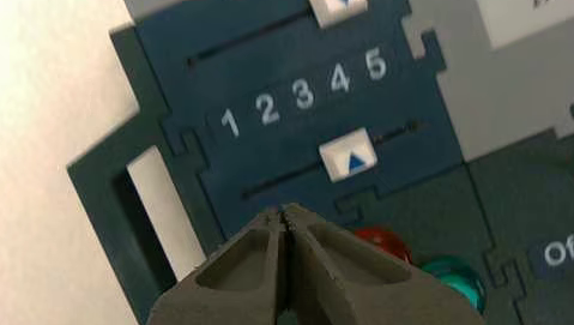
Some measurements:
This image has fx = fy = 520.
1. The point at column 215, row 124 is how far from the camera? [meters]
0.199 m
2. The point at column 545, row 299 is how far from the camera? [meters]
0.224 m
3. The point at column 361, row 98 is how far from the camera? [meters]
0.202 m
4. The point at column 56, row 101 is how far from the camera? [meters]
0.276 m
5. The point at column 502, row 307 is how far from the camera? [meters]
0.223 m
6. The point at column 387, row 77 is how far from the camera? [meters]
0.202 m
